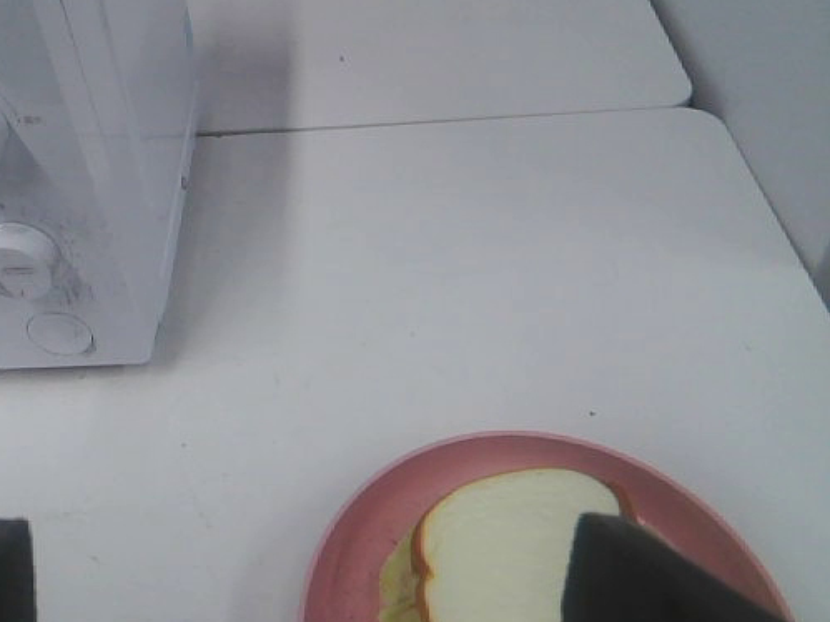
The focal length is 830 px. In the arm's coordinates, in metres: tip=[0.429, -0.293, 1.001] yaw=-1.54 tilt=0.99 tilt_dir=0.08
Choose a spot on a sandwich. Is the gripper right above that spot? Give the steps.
Sandwich: pixel (514, 609)
Going straight down, the gripper lands: below the image
Error right in the image ≈ 0.080 m
Error up in the image ≈ 0.071 m
Image right, in the arm's axes = (cos(yaw), sin(yaw)) = (cos(-1.54), sin(-1.54)) = (0.031, -1.000)
Image up, in the arm's axes = (-sin(yaw), cos(yaw)) = (1.000, 0.031)
Move = error right × image right + error up × image up = 0.080 × (0.031, -1.000) + 0.071 × (1.000, 0.031) = (0.073, -0.078) m
Target = tip + move = (0.429, -0.293) + (0.073, -0.078) = (0.502, -0.371) m
Distance to move = √(0.073² + (-0.078)²) = 0.107 m
Lined up (within 0.02 m)? 0.107 ≥ 0.02, so no
